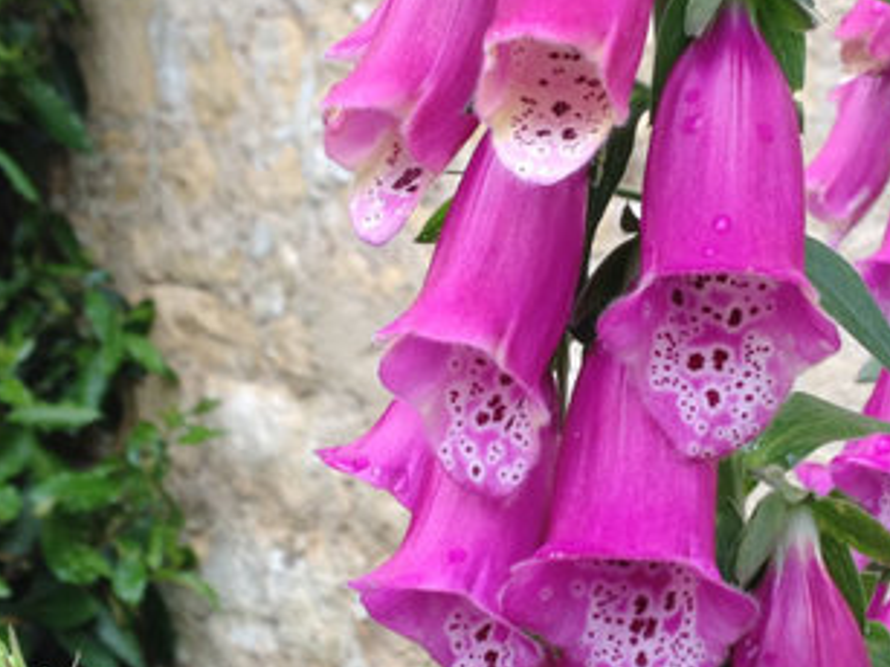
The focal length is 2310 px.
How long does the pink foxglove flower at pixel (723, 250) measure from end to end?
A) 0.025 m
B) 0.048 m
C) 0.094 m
B

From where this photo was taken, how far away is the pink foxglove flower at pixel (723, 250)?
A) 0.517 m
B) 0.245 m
B

